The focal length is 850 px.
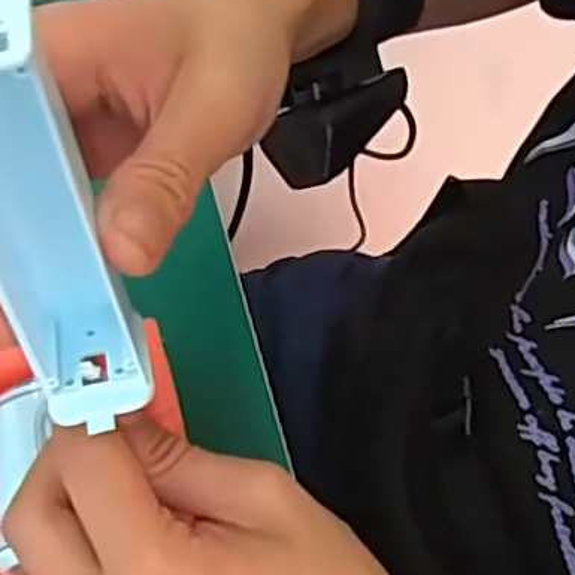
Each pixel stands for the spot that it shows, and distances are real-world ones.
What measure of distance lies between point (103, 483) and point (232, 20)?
12.3 centimetres

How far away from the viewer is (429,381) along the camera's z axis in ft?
1.33

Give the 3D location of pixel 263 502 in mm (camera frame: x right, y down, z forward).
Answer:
(-7, 55, 217)

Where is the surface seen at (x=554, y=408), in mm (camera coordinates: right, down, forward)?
(96, 44, 320)

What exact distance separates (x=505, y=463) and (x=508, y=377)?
4.9 cm

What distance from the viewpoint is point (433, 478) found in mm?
392

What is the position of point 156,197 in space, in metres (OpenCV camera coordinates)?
(-0.030, -0.021, 0.192)

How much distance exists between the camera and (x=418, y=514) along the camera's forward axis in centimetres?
39.0

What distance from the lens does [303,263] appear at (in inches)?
21.84

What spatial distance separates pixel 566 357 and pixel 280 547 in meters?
0.15

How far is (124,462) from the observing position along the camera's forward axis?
0.658 feet

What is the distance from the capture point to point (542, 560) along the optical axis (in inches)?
13.28

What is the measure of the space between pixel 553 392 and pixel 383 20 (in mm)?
146

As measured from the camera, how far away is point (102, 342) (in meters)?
0.22

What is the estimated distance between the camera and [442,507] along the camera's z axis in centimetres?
38.4

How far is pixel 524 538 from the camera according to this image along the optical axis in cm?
34.6
